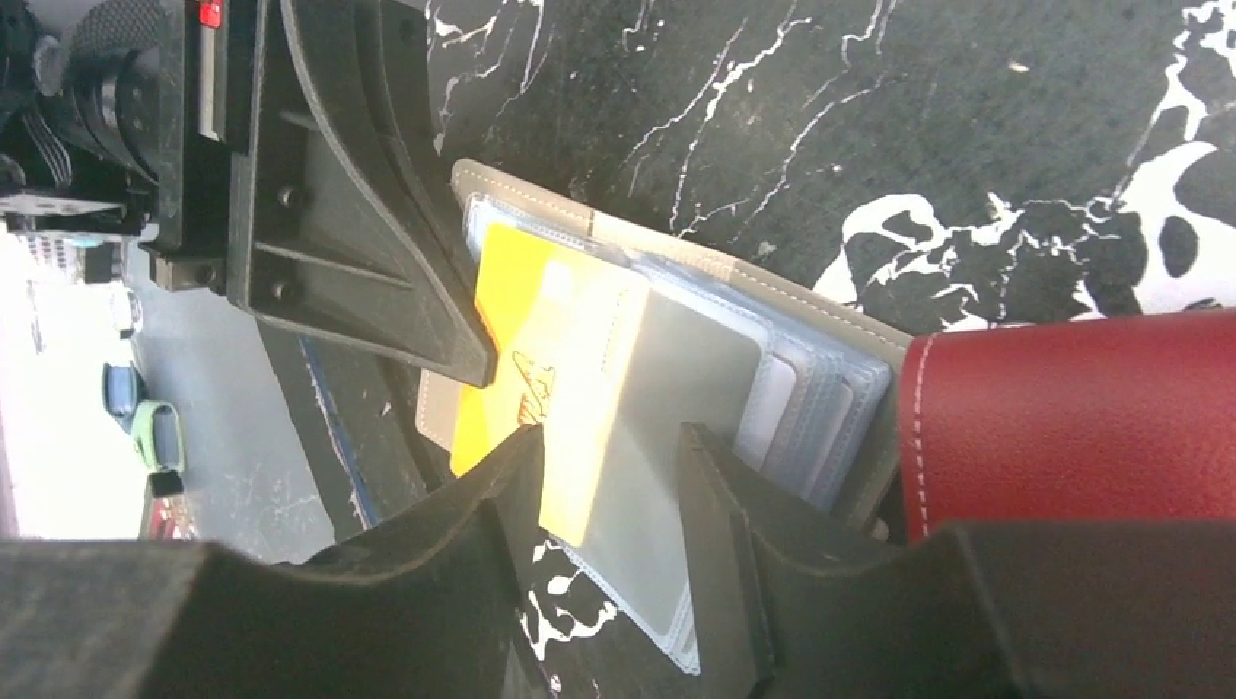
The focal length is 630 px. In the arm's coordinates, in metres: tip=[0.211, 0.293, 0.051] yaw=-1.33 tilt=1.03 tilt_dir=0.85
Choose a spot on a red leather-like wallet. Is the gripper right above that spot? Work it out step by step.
Red leather-like wallet: at (1066, 421)
Going straight down, the gripper lands at: (650, 427)
Error right in the picture ≈ 0.088 m
Error up in the picture ≈ 0.013 m
Picture right, in the arm's axes = (cos(yaw), sin(yaw)) = (cos(-1.33), sin(-1.33)) = (0.238, -0.971)
Picture up, in the arm's axes = (-sin(yaw), cos(yaw)) = (0.971, 0.238)
Move = error right × picture right + error up × picture up = 0.088 × (0.238, -0.971) + 0.013 × (0.971, 0.238) = (0.034, -0.082) m
New position = tip + move = (0.211, 0.293) + (0.034, -0.082) = (0.245, 0.211) m
Distance to move = √(0.034² + (-0.082)²) = 0.089 m
Lined up (within 0.02 m)? 0.089 ≥ 0.02, so no
